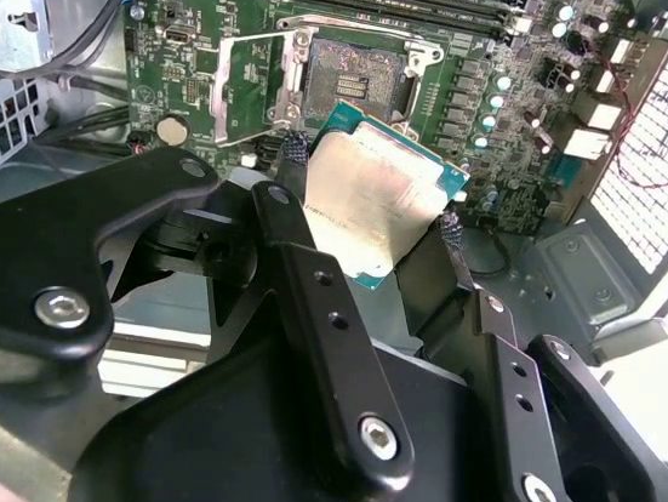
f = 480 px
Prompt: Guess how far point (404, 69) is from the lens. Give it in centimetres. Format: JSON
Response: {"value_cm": 29.5}

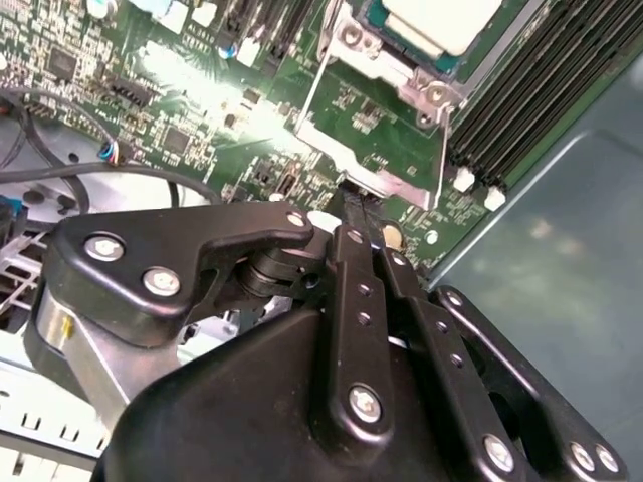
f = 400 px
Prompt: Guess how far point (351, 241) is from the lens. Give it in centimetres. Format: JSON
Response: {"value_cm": 11.8}

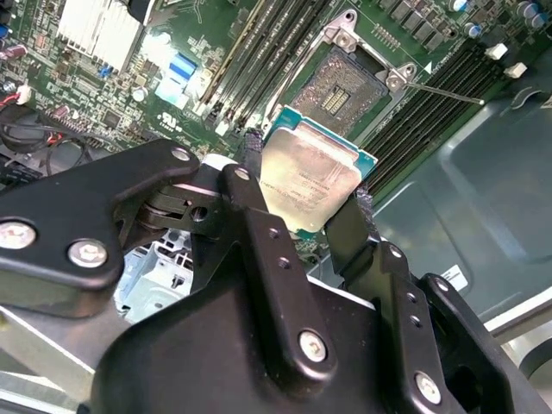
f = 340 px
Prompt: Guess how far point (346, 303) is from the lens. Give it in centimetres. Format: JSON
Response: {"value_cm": 8.9}

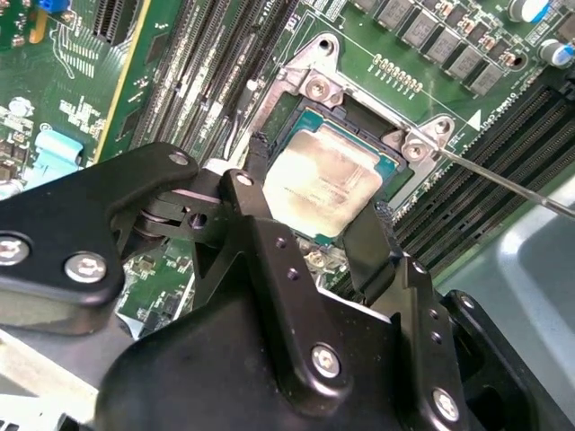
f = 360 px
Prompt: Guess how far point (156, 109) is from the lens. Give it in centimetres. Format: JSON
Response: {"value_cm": 13.9}

